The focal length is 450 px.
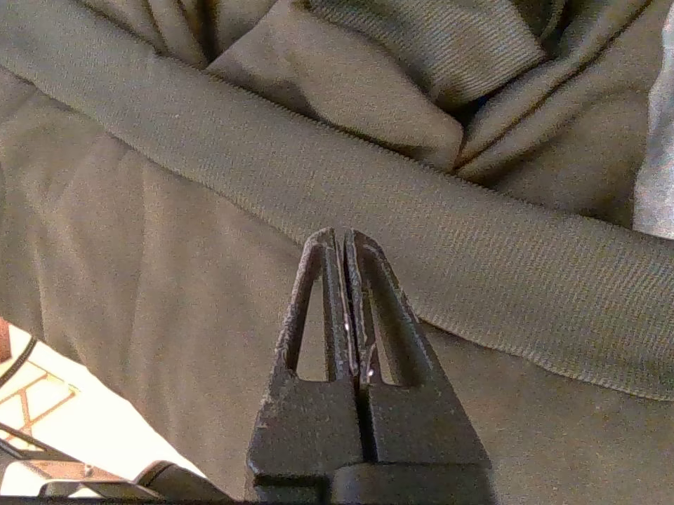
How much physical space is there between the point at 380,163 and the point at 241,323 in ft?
0.344

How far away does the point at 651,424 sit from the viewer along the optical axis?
6.51 inches

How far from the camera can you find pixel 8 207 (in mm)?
279

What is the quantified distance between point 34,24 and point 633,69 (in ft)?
0.967

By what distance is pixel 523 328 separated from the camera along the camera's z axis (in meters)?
0.171

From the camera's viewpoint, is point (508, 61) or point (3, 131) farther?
point (3, 131)

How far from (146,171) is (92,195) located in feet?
0.145

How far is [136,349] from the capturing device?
25.3cm

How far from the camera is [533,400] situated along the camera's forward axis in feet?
0.580

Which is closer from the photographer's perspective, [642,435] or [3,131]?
[642,435]

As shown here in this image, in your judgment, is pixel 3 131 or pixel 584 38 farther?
pixel 3 131

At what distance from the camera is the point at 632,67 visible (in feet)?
0.601

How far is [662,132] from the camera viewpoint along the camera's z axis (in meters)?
0.192

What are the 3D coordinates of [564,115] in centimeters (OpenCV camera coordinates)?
(8.9, -5.4, 18.5)

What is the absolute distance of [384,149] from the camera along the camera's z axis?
0.191m

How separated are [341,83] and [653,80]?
123mm

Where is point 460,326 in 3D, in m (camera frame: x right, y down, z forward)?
(0.047, 0.028, 0.177)

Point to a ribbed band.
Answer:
(481, 260)
